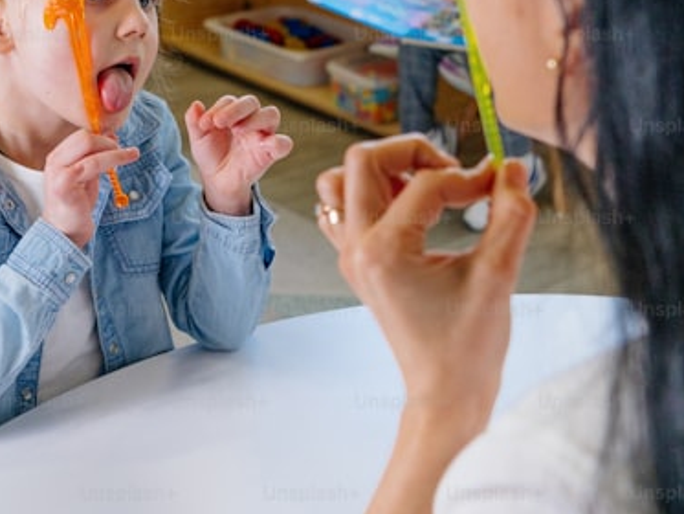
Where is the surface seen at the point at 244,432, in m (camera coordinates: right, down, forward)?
(-0.07, 0.13, 1.13)

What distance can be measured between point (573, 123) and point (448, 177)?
0.09 m

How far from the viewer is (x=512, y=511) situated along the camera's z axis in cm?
57

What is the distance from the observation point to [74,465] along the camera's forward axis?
1.07 metres

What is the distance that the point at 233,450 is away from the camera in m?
1.10

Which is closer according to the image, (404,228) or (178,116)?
(404,228)

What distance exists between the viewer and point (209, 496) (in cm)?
104

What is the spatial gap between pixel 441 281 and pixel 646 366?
0.55 ft

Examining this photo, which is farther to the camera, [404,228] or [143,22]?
[143,22]

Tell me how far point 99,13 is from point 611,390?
862 mm

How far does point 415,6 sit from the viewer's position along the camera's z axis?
293cm

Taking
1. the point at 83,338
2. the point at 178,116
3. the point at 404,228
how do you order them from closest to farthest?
the point at 404,228 < the point at 83,338 < the point at 178,116

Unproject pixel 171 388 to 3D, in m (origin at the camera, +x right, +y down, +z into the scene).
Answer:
(-0.14, 0.10, 1.20)

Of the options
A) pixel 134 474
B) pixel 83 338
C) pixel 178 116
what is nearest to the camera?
pixel 134 474

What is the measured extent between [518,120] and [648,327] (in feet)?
0.53

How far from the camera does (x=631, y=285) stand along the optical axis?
64cm

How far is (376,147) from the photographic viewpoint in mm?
830

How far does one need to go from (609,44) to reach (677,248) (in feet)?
0.29

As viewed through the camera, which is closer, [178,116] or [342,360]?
[342,360]

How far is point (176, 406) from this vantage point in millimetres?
1161

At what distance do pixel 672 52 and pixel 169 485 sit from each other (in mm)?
567

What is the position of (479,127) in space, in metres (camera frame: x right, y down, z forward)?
(0.34, -0.32, 3.67)

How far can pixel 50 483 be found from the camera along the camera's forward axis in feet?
3.44
